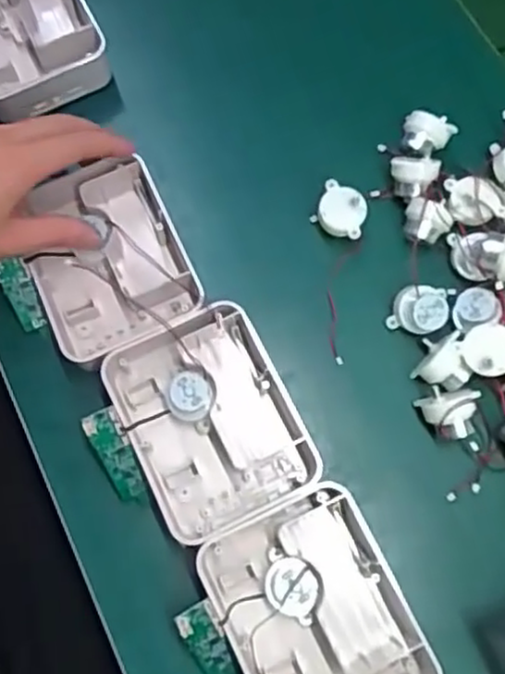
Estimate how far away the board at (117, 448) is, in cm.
44.2
